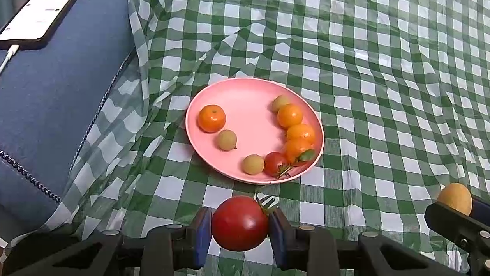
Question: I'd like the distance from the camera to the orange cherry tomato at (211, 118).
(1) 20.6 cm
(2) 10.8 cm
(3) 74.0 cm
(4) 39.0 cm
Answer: 4

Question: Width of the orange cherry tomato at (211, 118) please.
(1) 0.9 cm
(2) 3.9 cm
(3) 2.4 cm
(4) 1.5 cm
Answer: 2

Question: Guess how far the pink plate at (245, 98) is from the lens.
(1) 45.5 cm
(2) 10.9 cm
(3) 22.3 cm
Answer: 1

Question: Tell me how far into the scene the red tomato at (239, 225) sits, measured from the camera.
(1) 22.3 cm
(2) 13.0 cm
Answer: 2

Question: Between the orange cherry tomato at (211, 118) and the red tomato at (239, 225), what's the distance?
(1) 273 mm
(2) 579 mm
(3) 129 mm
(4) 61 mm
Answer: 1

